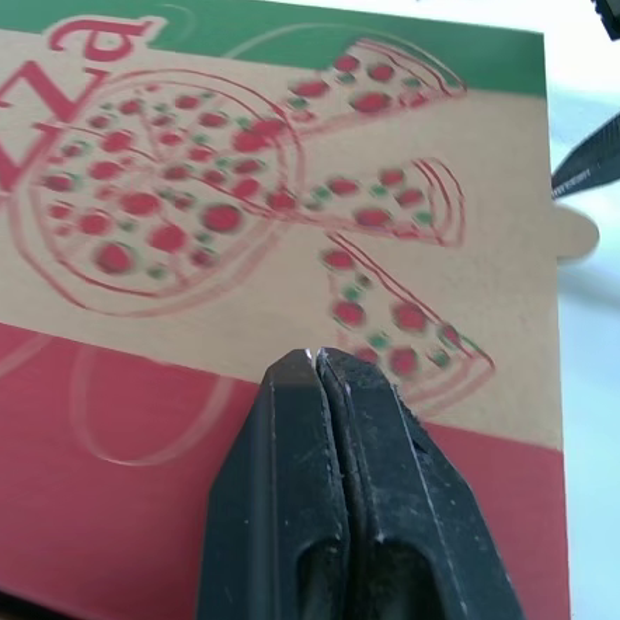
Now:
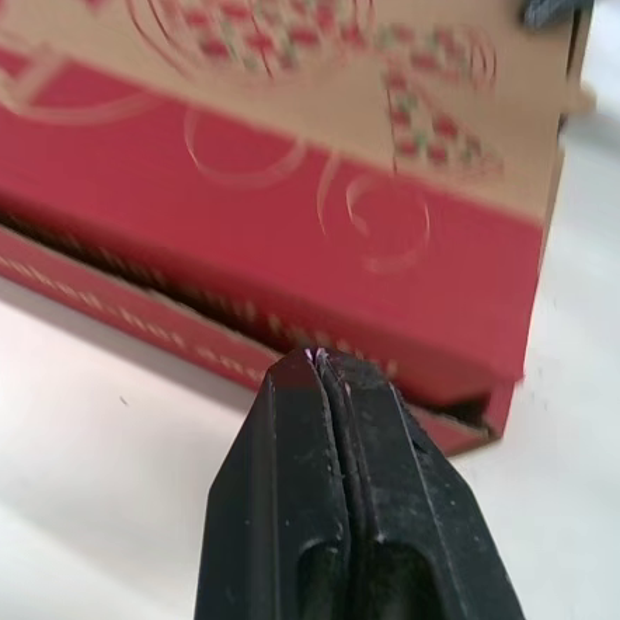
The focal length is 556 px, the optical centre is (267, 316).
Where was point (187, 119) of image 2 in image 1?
[76, 370]
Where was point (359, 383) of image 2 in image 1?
on the gripper
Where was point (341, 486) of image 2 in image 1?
on the gripper
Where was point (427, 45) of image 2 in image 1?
[373, 196]
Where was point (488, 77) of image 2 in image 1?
[457, 228]
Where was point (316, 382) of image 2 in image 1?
on the gripper
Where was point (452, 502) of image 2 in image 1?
on the gripper
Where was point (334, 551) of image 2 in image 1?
on the gripper
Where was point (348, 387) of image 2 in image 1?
on the gripper
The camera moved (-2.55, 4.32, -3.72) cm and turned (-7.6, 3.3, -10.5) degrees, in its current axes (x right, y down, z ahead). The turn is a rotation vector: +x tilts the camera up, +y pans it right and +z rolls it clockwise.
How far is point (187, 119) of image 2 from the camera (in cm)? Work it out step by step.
In image 1: (76, 370)
Lens distortion: small
Without the rotation = (76, 370) rotated by (7.6, -3.3, 10.5) degrees = (40, 257)
Disparity in x = 40 - 187 = -147 px
Pixels from centre = 40 - 267 = -227 px
Depth = (focal length · move right - pixels from centre · move ahead) / disparity = (556 · (-2.55) - (-227) · (-3.72)) / (-147) = (-1417.8 - 844.44) / (-147) = -2262.24 / (-147) = 15.4 cm
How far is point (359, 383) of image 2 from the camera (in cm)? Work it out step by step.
In image 1: it moves with the camera, so can't triangulate
Depth ≈ 7.6 cm
